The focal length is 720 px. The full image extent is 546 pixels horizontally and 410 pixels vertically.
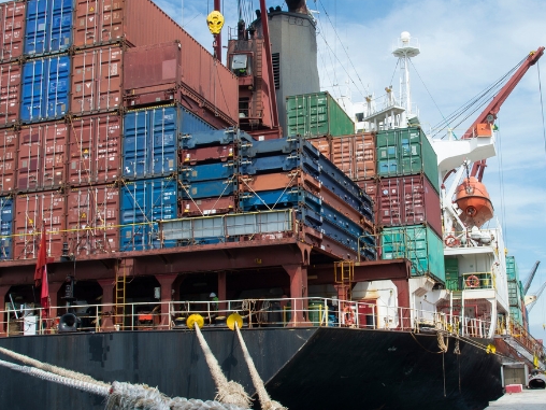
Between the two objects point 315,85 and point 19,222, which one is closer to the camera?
point 19,222

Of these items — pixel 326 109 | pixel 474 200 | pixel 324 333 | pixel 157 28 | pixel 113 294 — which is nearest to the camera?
pixel 324 333

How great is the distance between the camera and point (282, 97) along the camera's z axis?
4026 cm

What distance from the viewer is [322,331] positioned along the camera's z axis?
48.9ft

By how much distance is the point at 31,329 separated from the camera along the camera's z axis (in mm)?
21756

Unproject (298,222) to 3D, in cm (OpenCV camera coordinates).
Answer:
(62, 40, 1728)

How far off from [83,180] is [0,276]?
339 centimetres

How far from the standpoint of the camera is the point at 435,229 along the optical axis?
99.2ft

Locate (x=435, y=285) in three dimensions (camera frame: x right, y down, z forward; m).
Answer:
(6.65, 3.29, 29.04)

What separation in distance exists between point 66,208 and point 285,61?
23261 millimetres

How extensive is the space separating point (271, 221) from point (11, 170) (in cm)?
925

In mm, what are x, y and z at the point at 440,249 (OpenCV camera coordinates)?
(7272, 1922, 30874)

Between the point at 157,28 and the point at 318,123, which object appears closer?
the point at 157,28

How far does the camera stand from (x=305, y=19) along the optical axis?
4357cm

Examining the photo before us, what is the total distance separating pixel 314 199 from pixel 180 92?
206 inches

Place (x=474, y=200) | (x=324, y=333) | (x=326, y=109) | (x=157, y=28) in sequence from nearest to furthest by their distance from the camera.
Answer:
1. (x=324, y=333)
2. (x=157, y=28)
3. (x=326, y=109)
4. (x=474, y=200)

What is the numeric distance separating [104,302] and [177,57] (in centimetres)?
729

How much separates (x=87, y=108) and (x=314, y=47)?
24214mm

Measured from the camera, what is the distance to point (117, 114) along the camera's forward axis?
21449mm

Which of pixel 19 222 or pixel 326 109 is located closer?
pixel 19 222

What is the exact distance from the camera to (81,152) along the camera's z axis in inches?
853

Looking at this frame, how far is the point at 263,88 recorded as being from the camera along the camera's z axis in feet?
107

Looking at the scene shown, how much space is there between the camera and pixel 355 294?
22.8 meters
